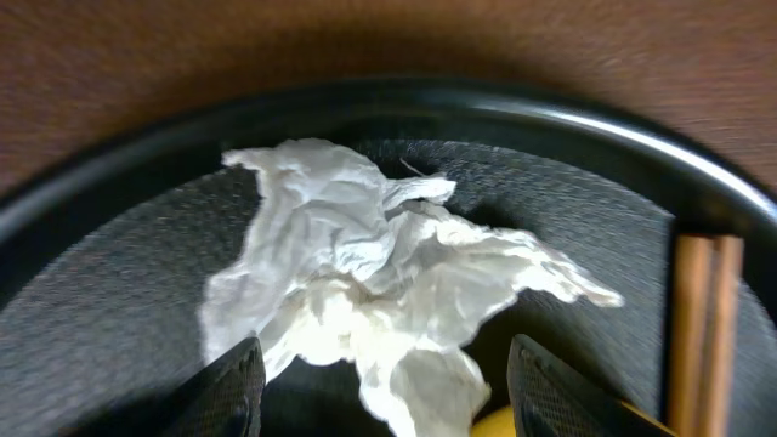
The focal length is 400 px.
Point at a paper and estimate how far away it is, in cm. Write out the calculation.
Position in the image: (368, 281)
Edges: (359, 393), (444, 176)
Size in the image = √((444 - 359)² + (393 - 176)²) = 233 px
Real size ≈ 6.6 cm
Depth = focal length × real size / size in the image = 400 × 6.6 / 233 = 11.3 cm
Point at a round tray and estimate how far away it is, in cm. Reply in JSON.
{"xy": [123, 226], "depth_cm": 11.2}
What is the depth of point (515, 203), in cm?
12.0
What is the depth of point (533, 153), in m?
0.11
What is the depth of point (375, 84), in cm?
9.3
